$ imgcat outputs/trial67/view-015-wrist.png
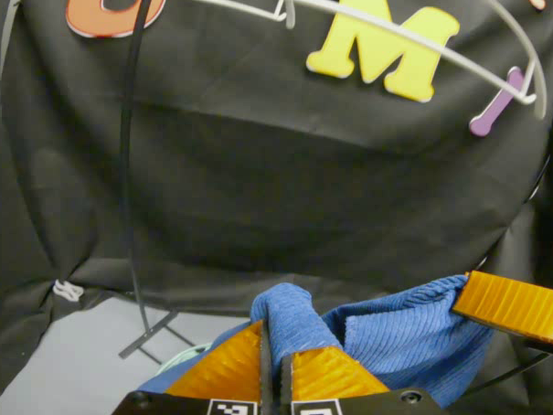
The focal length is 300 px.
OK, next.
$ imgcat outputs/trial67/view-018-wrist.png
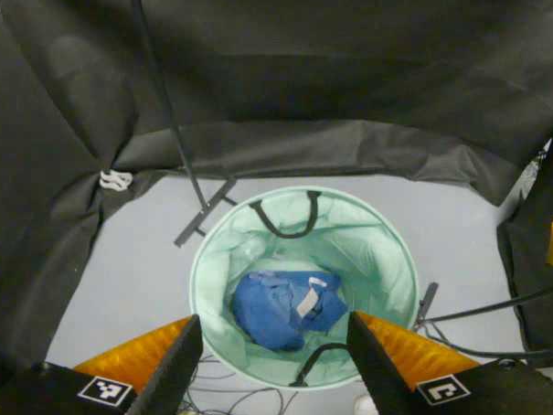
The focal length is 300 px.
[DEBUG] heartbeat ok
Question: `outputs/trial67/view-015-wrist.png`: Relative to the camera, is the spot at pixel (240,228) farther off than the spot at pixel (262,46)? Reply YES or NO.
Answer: YES.

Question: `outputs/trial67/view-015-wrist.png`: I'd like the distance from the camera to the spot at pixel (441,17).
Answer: Approx. 44.7 centimetres.

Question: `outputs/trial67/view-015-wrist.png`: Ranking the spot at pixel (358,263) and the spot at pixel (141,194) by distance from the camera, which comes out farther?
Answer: The spot at pixel (358,263).

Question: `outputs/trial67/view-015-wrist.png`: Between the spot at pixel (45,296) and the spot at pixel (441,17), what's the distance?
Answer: Approx. 169.4 centimetres.

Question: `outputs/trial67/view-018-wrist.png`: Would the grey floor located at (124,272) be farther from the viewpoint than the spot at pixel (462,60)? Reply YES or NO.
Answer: YES.

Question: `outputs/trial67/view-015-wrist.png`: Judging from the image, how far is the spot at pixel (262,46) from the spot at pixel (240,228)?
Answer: Approx. 57.9 centimetres.

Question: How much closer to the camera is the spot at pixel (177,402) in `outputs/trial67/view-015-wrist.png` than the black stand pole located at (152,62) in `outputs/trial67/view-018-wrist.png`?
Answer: 41.0 centimetres.

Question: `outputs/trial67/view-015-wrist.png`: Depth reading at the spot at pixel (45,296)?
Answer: Approx. 88.8 centimetres.

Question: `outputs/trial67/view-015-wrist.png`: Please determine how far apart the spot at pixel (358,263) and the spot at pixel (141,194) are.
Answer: Approx. 75.1 centimetres.

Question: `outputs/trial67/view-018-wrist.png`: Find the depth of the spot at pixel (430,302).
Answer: Approx. 77.5 centimetres.

